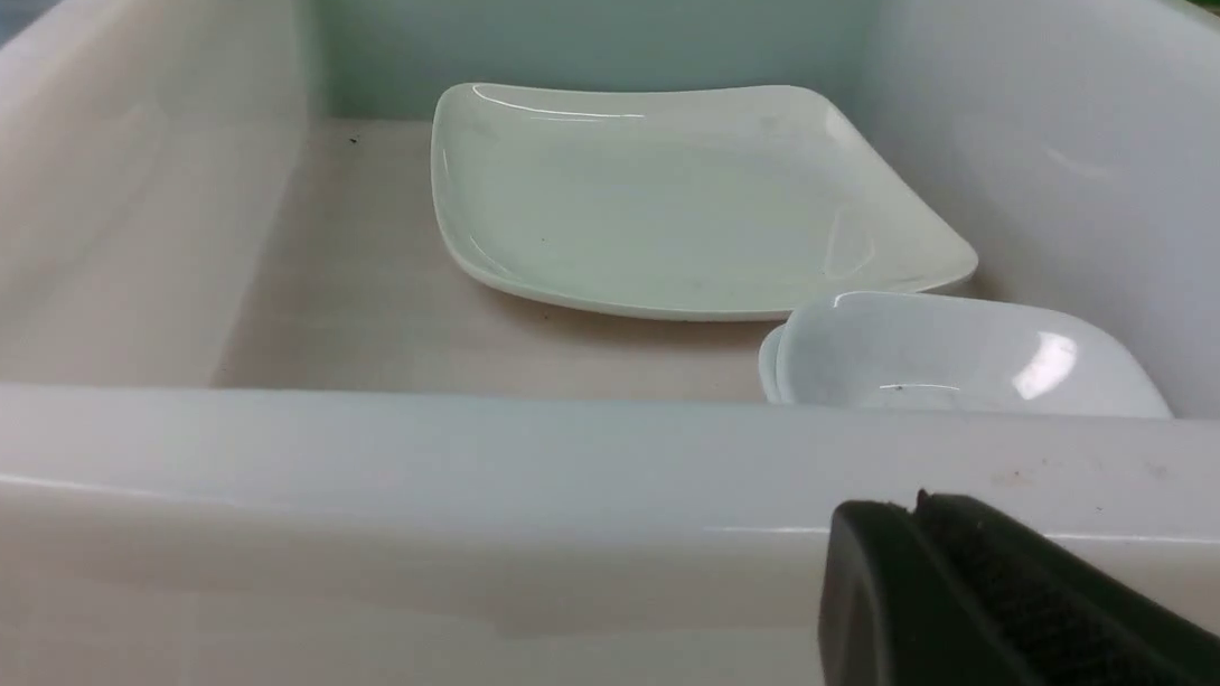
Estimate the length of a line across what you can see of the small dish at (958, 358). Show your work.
True size ≈ 12.9 cm
Edge pixels: (763, 346), (1136, 359)
Size in the image = √((1136 − 763)² + (359 − 346)²) = 373 px
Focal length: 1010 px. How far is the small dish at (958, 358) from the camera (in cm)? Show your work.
Distance from the camera = focal length × true size / size in the image = 1010 × 12.9 / 373 = 34.9 cm
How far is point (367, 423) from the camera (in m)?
0.148
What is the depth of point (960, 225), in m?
0.480
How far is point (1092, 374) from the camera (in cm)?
36.2
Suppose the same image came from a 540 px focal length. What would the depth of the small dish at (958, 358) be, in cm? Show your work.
Distance from the camera = focal length × true size / size in the image = 540 × 12.9 / 373 = 18.7 cm
